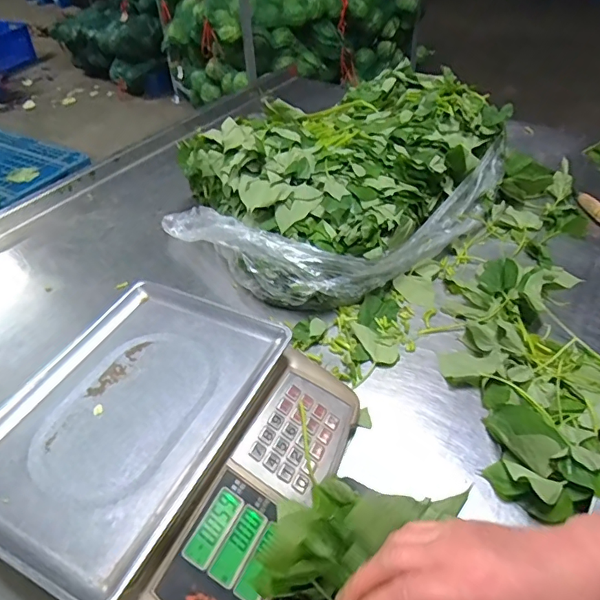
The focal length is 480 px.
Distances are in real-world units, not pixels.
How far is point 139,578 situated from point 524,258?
29.59 inches

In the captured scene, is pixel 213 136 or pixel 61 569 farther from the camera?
pixel 213 136

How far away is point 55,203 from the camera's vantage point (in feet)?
3.300

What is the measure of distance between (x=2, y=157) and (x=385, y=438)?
2.546 meters

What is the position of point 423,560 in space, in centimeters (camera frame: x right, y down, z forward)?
(7.1, 15.0, 27.7)

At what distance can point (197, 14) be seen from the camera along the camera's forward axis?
84.81 inches

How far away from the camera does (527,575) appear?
0.265 m

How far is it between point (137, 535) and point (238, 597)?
0.369ft

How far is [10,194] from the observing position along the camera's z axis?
2184 mm

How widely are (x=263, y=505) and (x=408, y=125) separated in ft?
2.210

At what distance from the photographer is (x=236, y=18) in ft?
6.716

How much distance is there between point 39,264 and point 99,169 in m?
0.294

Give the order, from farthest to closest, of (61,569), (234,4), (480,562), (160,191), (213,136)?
(234,4), (160,191), (213,136), (61,569), (480,562)

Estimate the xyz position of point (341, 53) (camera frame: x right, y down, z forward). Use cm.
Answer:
(19.0, -114.0, 222.6)

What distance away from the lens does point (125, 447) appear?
0.497 m

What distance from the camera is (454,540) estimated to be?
282 millimetres

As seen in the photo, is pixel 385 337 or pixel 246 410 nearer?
pixel 246 410

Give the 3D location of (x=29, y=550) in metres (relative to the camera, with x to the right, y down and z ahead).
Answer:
(-0.237, 0.219, 0.421)

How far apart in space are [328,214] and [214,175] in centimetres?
22.6

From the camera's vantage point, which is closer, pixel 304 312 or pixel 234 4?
pixel 304 312

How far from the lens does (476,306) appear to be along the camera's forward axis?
29.62 inches

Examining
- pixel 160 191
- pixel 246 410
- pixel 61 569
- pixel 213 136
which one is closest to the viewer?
pixel 61 569

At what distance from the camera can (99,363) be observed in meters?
0.579
